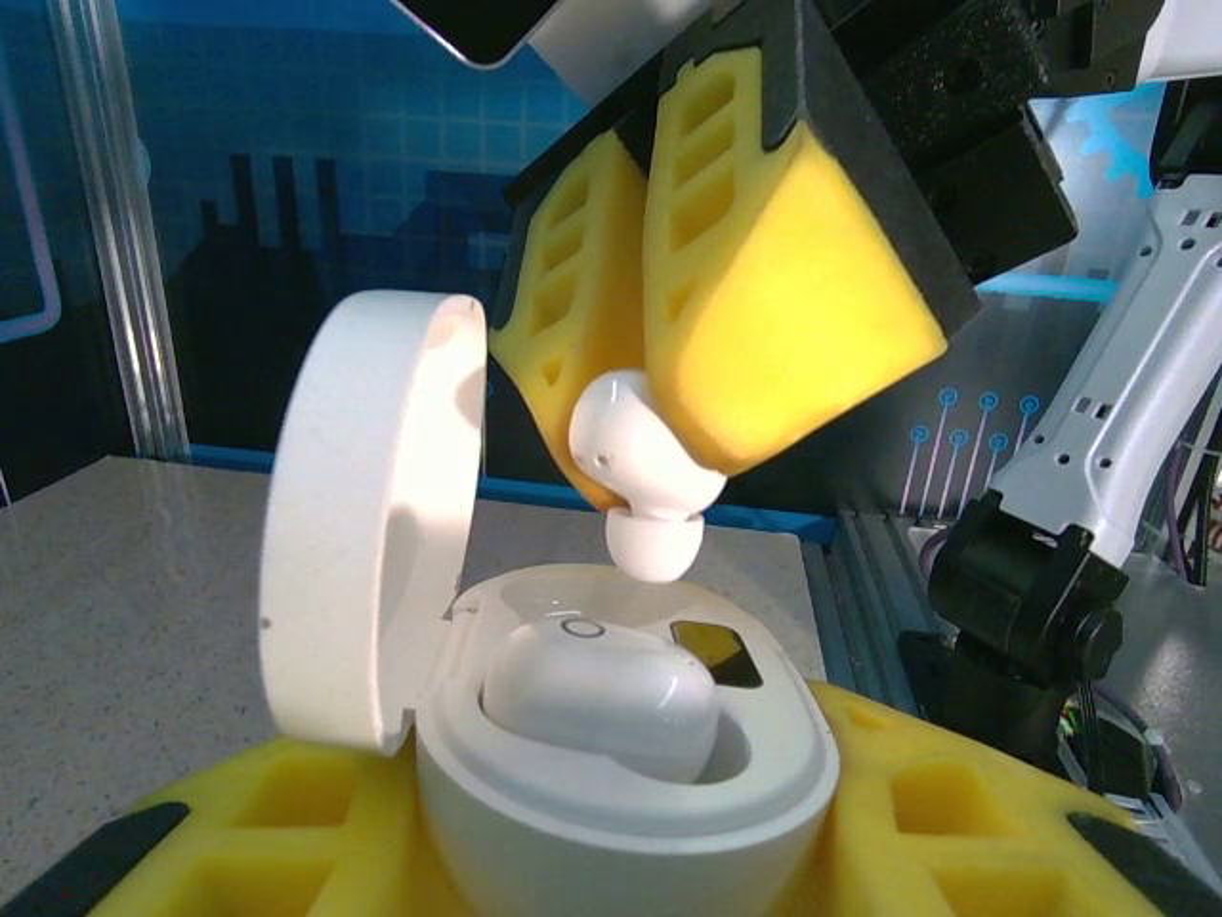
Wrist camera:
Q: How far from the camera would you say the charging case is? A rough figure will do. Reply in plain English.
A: It's about 6 centimetres away.
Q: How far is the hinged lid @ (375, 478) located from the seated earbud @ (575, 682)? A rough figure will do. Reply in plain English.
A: Around 3 centimetres.
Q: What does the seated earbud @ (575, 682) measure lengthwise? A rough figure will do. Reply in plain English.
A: Around 2 centimetres, longest side.
